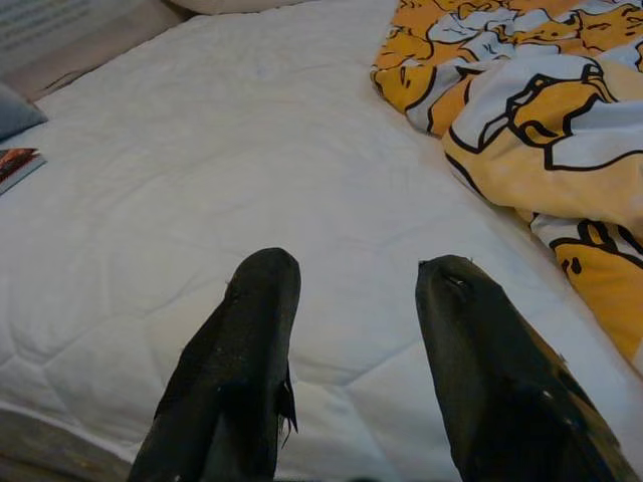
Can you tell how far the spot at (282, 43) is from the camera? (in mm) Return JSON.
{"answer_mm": 892}
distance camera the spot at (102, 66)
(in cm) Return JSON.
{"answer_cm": 103.0}
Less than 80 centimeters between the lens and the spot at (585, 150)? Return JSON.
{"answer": true}
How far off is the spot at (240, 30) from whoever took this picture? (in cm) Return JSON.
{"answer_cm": 104.3}
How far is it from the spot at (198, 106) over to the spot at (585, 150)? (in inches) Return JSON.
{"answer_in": 23.1}
